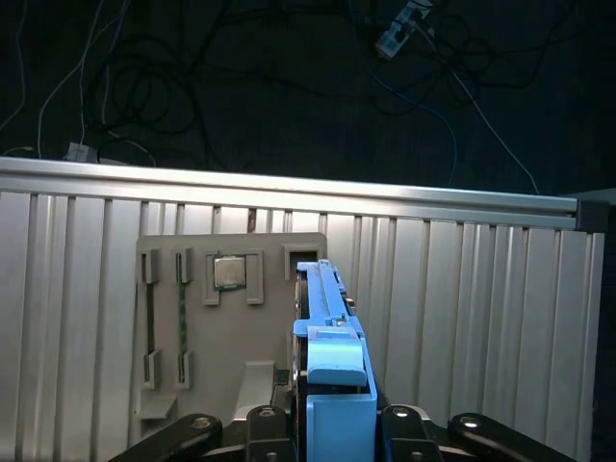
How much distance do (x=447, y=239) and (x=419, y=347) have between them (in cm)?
12.9

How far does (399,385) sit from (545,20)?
139.8cm

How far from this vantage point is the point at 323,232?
0.430 meters

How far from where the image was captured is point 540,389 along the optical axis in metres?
0.444

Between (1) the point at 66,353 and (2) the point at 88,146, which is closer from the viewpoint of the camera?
(1) the point at 66,353

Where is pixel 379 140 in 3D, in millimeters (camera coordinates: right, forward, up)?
(236, 1252, 317)

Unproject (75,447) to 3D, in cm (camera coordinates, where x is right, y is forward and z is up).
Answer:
(-25.7, 41.6, -23.3)

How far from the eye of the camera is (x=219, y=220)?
0.425 meters

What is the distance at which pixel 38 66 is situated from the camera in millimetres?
1205

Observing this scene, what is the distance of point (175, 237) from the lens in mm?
414

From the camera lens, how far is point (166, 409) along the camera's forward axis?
0.390 m

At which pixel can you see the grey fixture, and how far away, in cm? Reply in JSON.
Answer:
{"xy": [221, 356], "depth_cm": 41.6}

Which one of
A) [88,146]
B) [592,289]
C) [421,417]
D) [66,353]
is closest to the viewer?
[421,417]

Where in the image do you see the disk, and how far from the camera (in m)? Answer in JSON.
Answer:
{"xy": [322, 297], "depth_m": 0.158}

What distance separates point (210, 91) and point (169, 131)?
0.597 ft

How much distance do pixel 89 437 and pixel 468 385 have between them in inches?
17.00

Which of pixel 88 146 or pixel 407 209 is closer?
pixel 407 209

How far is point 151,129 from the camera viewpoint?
1.217 m

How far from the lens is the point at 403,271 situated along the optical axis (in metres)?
0.434
